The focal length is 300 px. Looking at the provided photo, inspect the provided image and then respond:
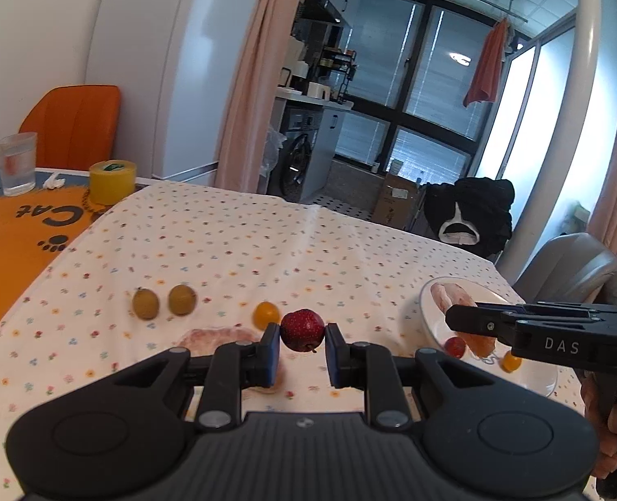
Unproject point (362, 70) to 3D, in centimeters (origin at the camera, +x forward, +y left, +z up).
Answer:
(246.3, -50.7, 169.7)

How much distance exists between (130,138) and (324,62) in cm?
218.7

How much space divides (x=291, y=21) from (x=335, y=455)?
4.515 feet

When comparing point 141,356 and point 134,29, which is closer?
point 141,356

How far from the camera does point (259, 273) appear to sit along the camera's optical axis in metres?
0.333

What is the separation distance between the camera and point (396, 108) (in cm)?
247.1

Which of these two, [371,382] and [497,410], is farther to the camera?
[371,382]

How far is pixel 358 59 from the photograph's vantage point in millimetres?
2434

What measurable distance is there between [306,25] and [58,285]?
9.504 ft

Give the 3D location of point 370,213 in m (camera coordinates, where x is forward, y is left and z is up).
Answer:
(2.748, -0.568, 0.344)

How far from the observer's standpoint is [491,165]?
1943mm

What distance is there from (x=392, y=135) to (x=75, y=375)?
2854 millimetres

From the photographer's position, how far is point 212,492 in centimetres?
3.7

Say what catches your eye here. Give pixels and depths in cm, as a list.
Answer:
- strawberry (303, 330): 14.8 cm
- plate (547, 384): 23.2 cm

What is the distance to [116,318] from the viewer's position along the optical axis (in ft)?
0.674

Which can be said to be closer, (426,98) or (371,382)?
(371,382)

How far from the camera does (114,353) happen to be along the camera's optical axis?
184 millimetres

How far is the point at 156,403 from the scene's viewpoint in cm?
5.9
